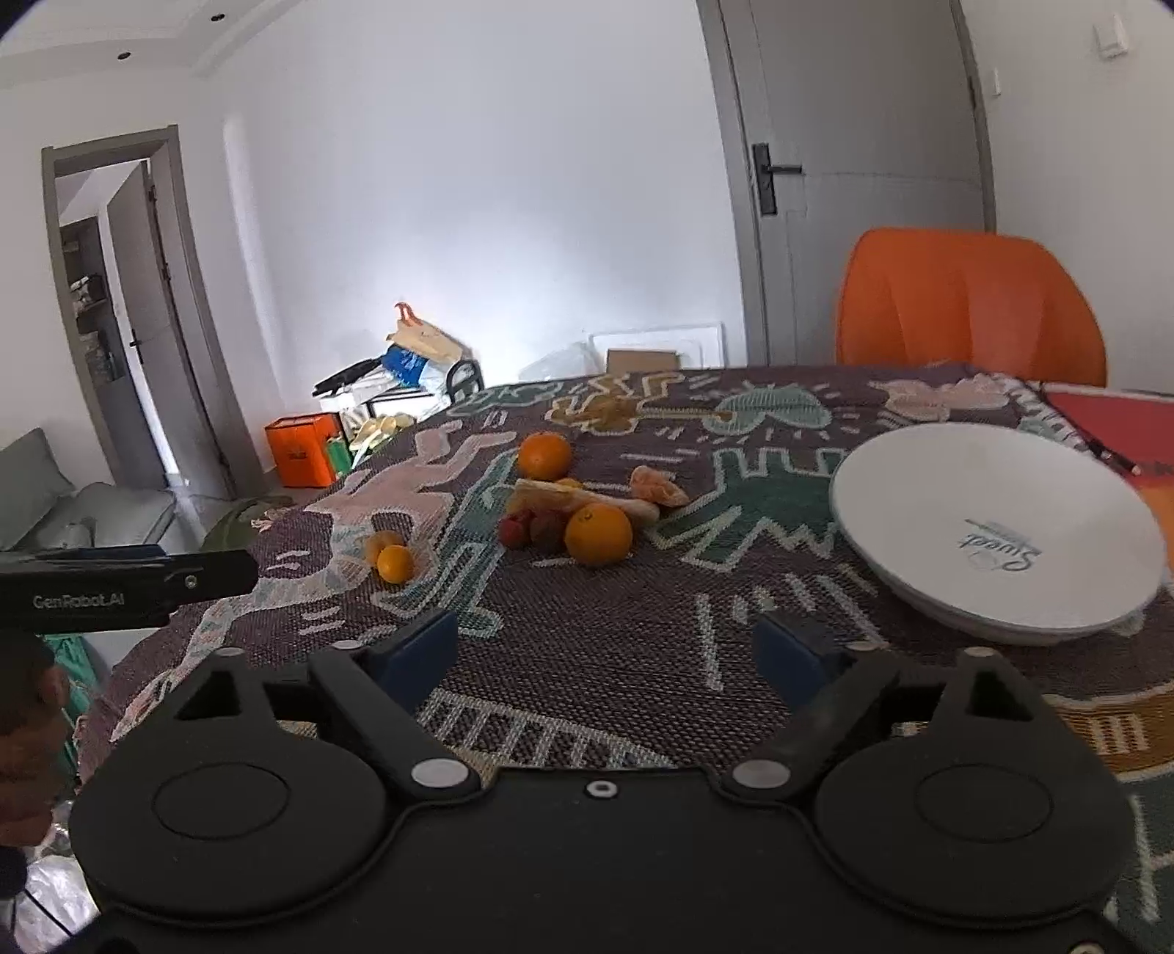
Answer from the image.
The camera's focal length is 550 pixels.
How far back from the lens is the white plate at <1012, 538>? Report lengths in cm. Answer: Around 25.5 centimetres
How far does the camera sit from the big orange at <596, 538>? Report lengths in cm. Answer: Around 30.5 centimetres
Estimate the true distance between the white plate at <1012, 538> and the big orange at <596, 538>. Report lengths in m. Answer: Around 0.249 metres
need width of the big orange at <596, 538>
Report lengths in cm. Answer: Around 3.8 centimetres
